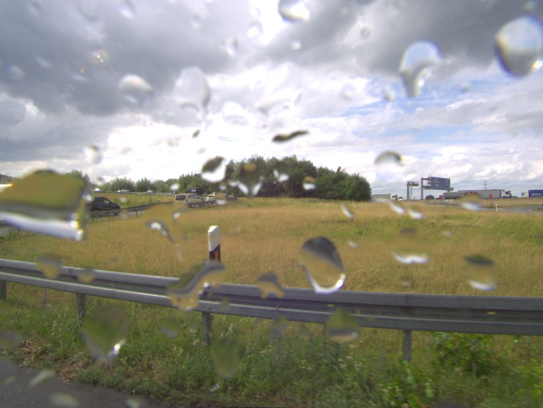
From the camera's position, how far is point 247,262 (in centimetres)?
991

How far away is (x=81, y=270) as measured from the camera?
8386 mm

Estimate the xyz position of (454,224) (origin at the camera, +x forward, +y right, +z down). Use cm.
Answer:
(2543, 1349, 146)

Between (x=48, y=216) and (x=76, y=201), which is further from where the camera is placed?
(x=76, y=201)

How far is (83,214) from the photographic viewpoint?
889 inches

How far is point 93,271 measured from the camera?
808 centimetres

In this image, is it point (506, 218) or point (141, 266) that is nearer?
point (141, 266)

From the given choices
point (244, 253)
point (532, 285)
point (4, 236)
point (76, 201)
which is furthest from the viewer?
point (76, 201)

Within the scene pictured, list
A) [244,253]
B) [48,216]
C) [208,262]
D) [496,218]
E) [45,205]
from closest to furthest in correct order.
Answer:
[208,262]
[244,253]
[48,216]
[45,205]
[496,218]

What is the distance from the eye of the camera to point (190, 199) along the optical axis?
44.1 meters

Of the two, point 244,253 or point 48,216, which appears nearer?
point 244,253

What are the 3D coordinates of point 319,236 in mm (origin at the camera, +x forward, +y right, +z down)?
(21614, 3058, 2041)

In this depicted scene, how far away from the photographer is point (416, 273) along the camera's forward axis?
26.6ft

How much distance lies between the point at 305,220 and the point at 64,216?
1805cm

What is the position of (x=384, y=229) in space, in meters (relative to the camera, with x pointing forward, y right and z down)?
(23.60, 7.83, 1.72)

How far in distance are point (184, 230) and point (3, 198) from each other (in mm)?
12013

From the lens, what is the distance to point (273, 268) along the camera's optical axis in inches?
369

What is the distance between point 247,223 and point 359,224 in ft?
29.0

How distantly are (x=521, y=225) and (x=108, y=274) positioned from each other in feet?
85.8

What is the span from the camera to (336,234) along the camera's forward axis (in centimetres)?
2224

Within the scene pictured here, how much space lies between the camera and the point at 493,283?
7.79 metres

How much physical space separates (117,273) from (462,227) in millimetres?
24294

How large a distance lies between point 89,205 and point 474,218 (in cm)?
3276
